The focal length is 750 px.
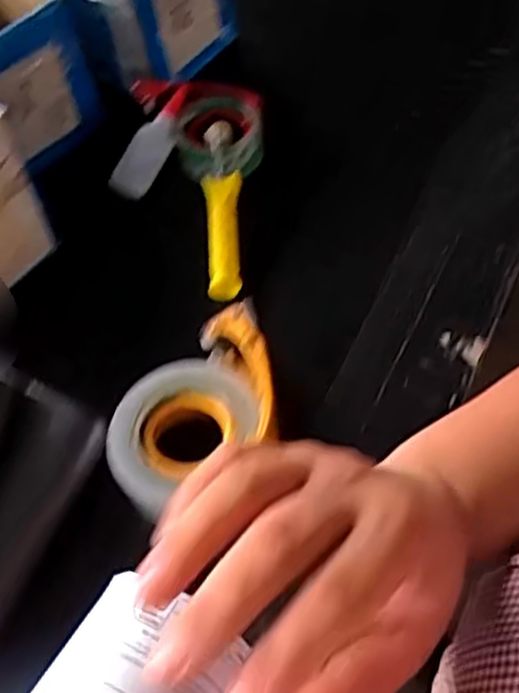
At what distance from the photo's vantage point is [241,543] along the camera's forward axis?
0.780 ft

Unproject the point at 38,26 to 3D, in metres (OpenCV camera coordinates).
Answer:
(-0.209, -0.303, 0.713)

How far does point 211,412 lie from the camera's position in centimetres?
58.3

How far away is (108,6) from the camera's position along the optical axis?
777mm

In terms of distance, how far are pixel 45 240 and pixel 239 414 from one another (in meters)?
0.29

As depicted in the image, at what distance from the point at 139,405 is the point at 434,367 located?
24.8 centimetres

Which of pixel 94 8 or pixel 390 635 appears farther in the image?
pixel 94 8

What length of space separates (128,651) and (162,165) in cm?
58.4

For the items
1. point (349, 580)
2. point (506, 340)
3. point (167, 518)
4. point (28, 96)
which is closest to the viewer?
point (349, 580)

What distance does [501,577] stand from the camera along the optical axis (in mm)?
317

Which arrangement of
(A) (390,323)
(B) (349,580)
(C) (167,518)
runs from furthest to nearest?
1. (A) (390,323)
2. (C) (167,518)
3. (B) (349,580)

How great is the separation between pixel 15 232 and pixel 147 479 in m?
0.28

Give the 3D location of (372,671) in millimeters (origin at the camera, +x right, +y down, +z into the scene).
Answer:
(40, 114, 262)

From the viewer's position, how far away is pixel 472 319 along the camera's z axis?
2.191ft

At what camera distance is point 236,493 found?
0.828 ft

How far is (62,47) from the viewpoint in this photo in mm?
750

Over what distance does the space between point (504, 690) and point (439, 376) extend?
0.37m

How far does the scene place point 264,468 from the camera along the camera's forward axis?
0.26 meters

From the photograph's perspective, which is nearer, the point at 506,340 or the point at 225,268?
the point at 225,268

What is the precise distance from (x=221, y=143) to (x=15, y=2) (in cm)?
29.6

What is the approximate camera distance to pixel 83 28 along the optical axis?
793 millimetres

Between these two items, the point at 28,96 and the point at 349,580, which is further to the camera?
the point at 28,96

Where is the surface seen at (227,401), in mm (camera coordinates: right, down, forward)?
(-24, 43, 575)
